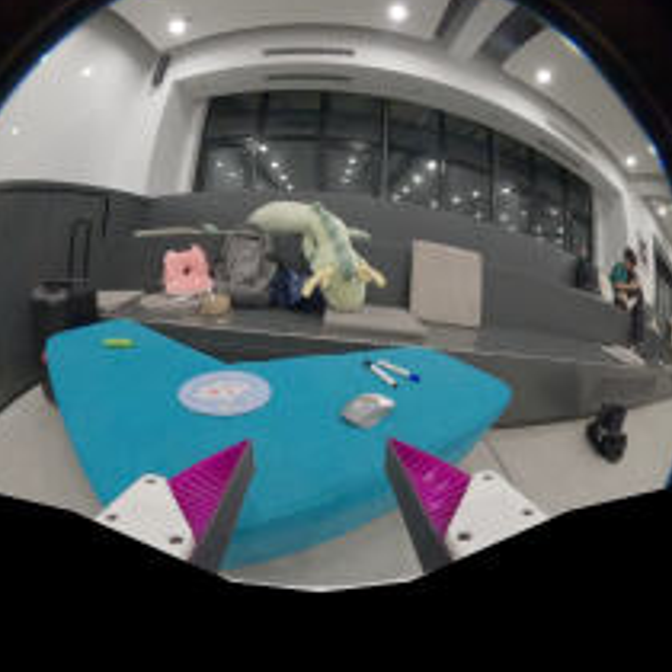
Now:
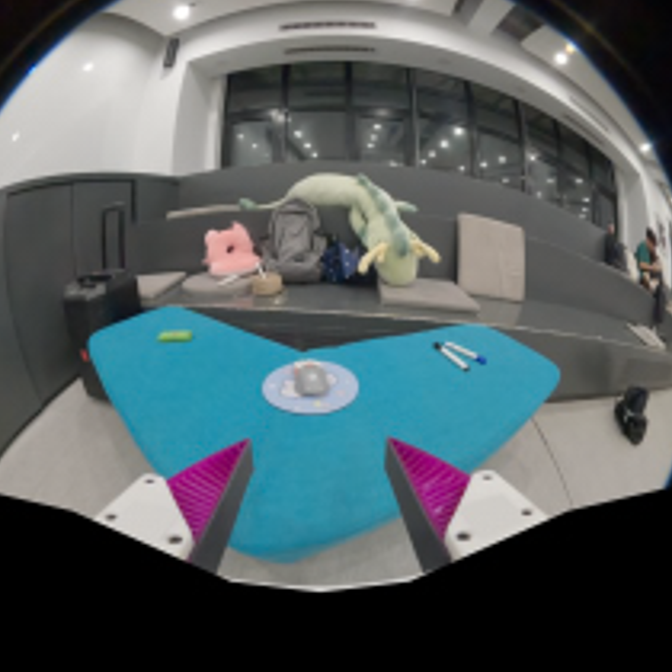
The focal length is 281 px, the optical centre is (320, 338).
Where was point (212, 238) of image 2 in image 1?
[171, 258]
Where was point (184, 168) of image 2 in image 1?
[157, 188]
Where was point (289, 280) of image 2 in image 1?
[238, 302]
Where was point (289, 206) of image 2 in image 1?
[244, 231]
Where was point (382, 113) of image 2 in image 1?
[354, 145]
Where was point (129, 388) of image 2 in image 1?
[68, 381]
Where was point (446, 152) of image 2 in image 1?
[413, 184]
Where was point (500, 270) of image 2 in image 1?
[455, 296]
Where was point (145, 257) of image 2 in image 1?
[109, 273]
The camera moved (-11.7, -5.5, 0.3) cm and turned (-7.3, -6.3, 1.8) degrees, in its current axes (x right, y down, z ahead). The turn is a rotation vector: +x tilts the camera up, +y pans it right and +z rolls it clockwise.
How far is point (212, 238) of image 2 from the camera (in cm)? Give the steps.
In image 1: (171, 258)
Lens distortion: too large to triangulate
Depth ≈ 141.8 cm
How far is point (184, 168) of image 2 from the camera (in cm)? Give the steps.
In image 1: (157, 188)
Lens distortion: too large to triangulate
Depth ≈ 206.0 cm
